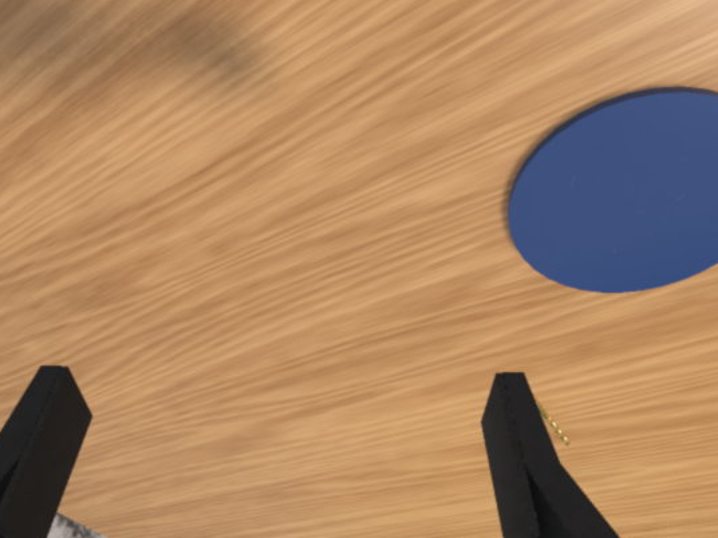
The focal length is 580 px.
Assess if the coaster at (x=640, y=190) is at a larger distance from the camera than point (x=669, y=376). No.
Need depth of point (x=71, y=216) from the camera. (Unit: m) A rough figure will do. 0.25 m.
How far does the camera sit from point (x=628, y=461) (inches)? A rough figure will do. 14 in.
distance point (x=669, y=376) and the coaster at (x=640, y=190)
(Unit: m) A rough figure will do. 0.13 m.
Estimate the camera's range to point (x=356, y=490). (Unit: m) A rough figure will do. 0.42 m.
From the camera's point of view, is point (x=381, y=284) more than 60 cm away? No.
